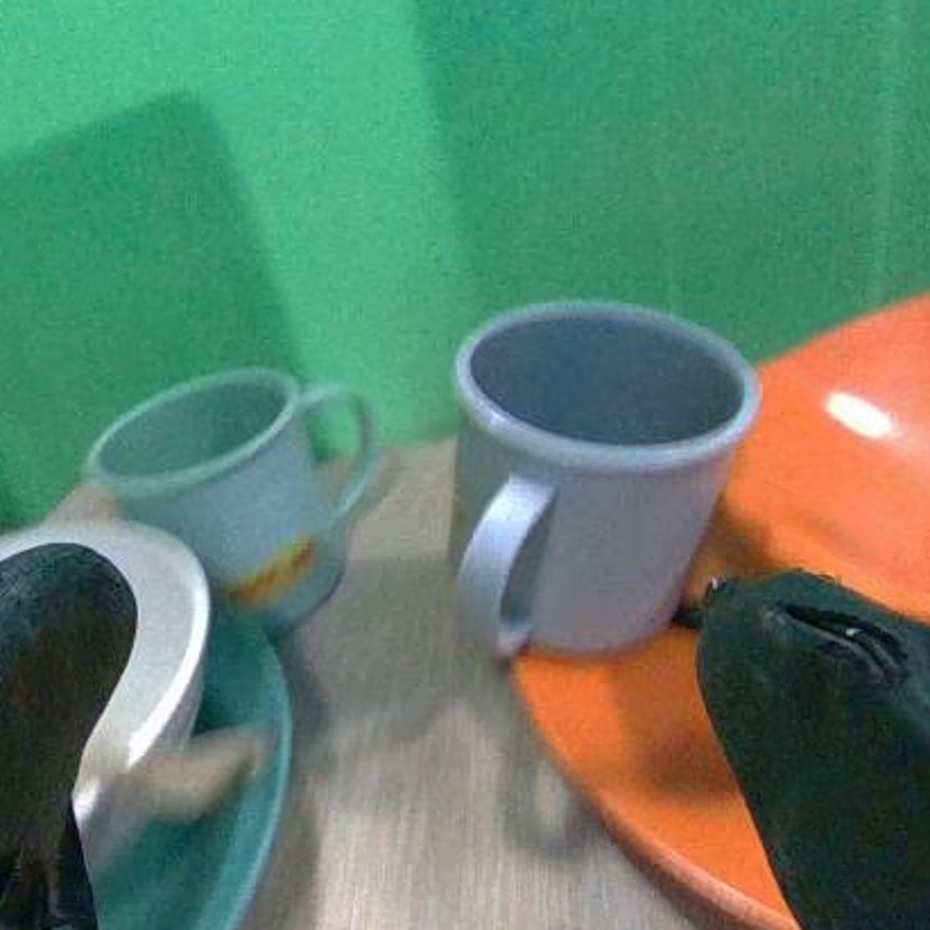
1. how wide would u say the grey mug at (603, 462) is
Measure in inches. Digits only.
2.8
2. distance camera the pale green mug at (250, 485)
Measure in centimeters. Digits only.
31.8
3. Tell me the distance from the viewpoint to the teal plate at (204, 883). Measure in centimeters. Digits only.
23.9
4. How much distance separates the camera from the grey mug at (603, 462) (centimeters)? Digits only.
22.4
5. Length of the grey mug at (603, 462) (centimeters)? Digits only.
10.7
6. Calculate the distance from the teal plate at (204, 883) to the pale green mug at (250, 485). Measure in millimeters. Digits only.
132
